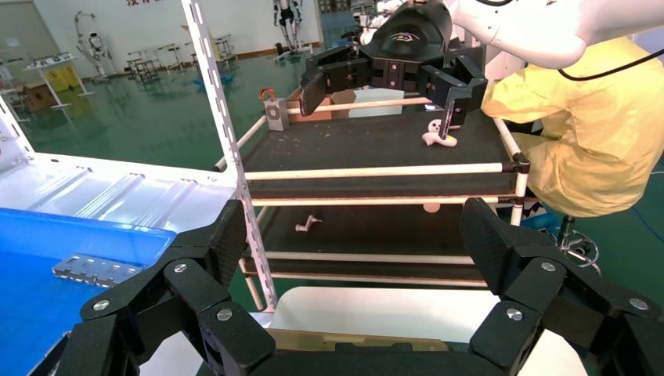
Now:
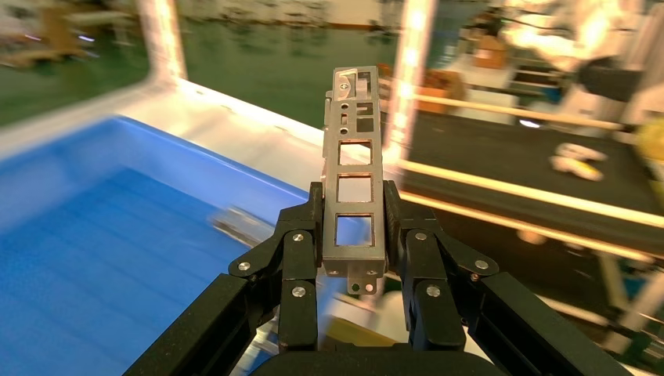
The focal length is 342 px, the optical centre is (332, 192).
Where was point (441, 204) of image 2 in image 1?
[331, 201]
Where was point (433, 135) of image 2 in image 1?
[323, 140]
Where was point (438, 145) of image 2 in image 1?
[329, 148]
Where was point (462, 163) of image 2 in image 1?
[349, 159]
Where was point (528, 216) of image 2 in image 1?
[406, 191]
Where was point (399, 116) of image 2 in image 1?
[223, 140]
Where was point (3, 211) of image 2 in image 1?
out of view
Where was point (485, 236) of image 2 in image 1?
[396, 218]
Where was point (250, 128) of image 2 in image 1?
[105, 181]
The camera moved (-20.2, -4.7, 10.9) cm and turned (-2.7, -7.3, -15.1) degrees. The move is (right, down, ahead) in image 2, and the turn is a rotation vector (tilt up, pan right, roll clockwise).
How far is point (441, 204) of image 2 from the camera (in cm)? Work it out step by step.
Match in image 1: (331, 201)
Lens distortion: small
Corrected for the turn = (331, 201) rotated by (2.7, 7.3, 15.1) degrees = (374, 190)
Parallax in x = 374 − 441 = -67 px
Pixels from centre = 374 − 332 = 42 px
Depth = (focal length × move right − pixels from centre × move ahead) / parallax = (342 × (-20.2) − 42 × 10.9) / (-67) = (-6908.4 − 457.8) / (-67) = -7366.2 / (-67) = 109.9 cm
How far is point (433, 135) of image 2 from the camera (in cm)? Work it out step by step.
Match in image 1: (323, 140)
Lens distortion: small
Corrected for the turn = (323, 140) rotated by (2.7, 7.3, 15.1) degrees = (383, 128)
Parallax in x = 383 − 433 = -50 px
Pixels from centre = 383 − 332 = 51 px
Depth = (focal length × move right − pixels from centre × move ahead) / parallax = (342 × (-20.2) − 51 × 10.9) / (-50) = (-6908.4 − 555.9) / (-50) = -7464.3 / (-50) = 149.3 cm
